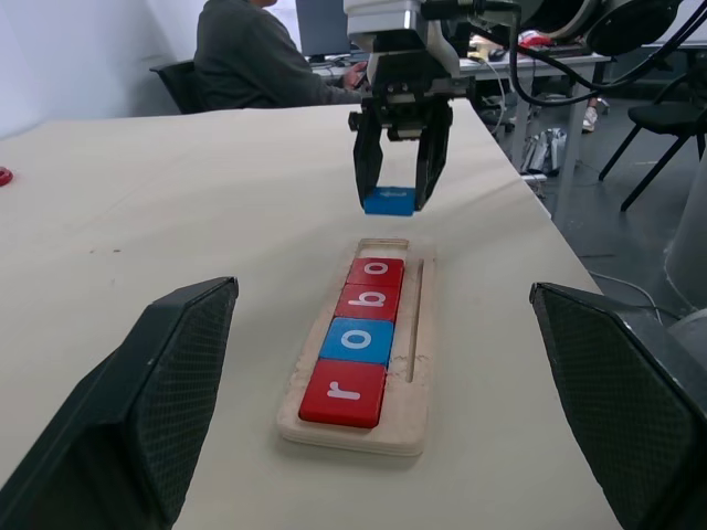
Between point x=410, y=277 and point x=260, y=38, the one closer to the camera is point x=410, y=277.
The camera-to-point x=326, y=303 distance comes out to twenty-three centimetres.
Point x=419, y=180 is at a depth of twenty-eight centimetres.
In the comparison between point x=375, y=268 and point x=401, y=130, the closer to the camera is point x=375, y=268.
